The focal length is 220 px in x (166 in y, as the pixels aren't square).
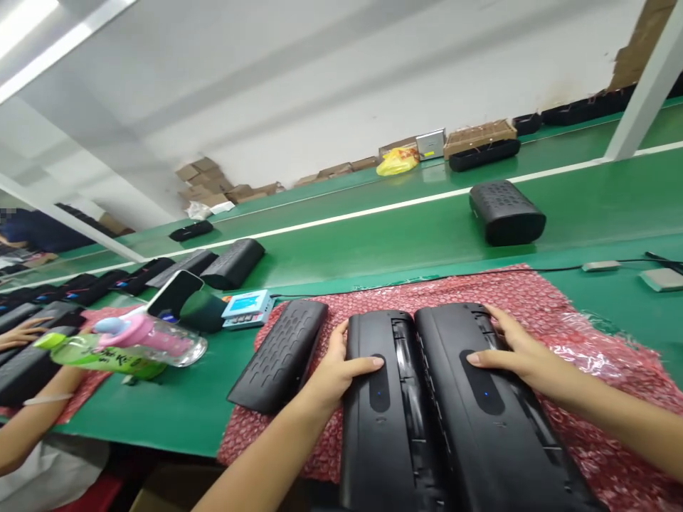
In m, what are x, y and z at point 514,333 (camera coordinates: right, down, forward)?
(0.189, 0.112, 0.236)

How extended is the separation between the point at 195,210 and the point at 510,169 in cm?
196.6

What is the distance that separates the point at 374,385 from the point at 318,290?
12.81 inches

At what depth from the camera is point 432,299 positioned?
40.7 cm

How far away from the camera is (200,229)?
1.461 metres

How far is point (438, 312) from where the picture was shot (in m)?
0.283

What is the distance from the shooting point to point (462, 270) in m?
0.465

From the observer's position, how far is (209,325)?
532 mm

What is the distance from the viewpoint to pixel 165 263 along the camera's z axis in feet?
3.381

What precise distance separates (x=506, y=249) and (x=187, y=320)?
71.7 centimetres

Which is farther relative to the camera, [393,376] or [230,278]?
[230,278]

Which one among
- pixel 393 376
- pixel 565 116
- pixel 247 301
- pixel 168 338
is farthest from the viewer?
pixel 565 116

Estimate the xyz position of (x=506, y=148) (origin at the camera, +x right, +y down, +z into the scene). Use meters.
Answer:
(0.627, -0.541, 0.840)

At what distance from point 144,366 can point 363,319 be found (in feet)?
1.687

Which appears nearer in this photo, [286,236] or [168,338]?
[168,338]

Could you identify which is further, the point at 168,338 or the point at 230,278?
the point at 230,278

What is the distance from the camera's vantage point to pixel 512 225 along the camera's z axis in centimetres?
42.3

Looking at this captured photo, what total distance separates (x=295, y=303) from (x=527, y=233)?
1.627ft

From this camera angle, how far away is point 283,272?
690 millimetres

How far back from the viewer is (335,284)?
1.785 feet

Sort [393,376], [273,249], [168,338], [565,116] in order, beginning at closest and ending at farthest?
[393,376] < [168,338] < [273,249] < [565,116]

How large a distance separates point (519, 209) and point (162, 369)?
85.8 centimetres

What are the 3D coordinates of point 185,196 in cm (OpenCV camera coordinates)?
(-264.9, -134.1, 393.6)
